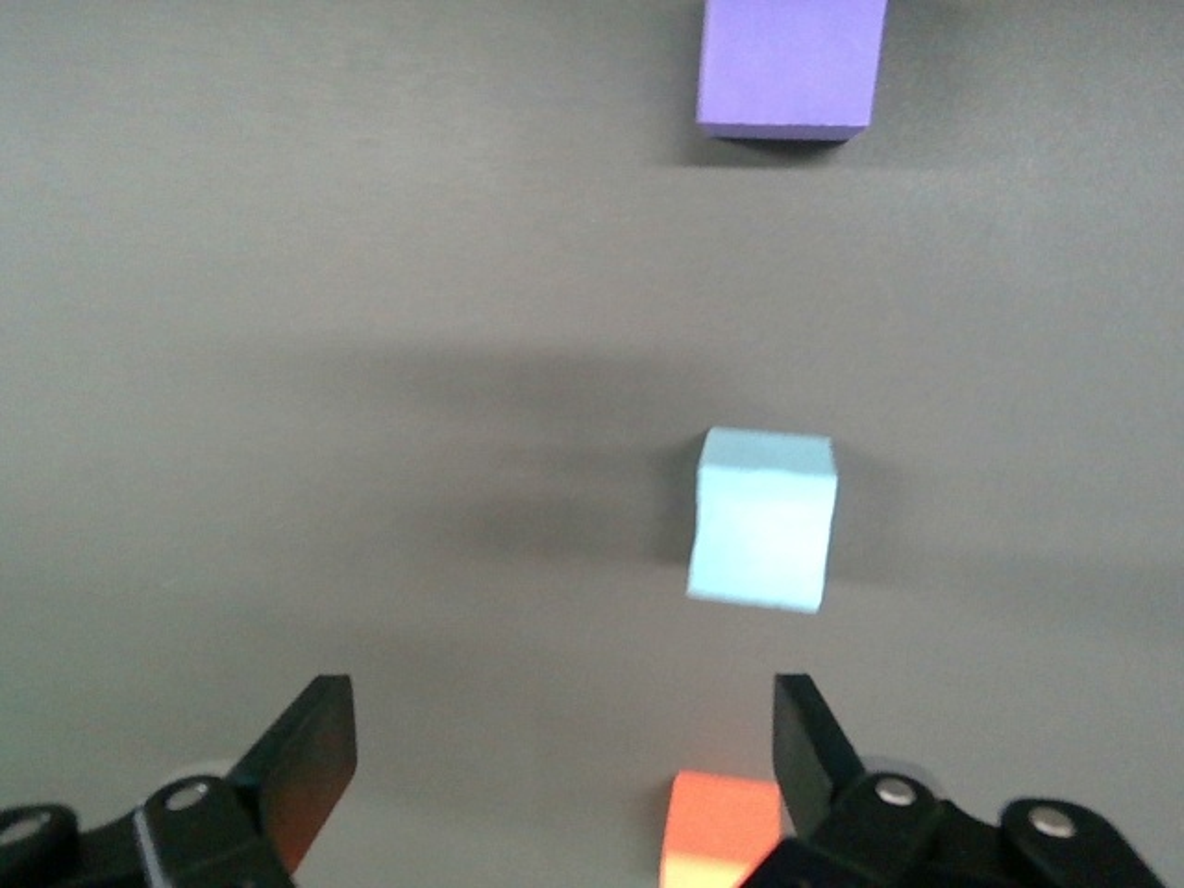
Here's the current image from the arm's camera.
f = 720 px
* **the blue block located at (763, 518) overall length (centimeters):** 8.3
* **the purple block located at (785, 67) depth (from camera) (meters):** 0.256
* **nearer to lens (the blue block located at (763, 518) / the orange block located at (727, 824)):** blue block
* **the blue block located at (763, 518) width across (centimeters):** 5.7
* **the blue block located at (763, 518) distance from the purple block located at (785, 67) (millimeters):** 176
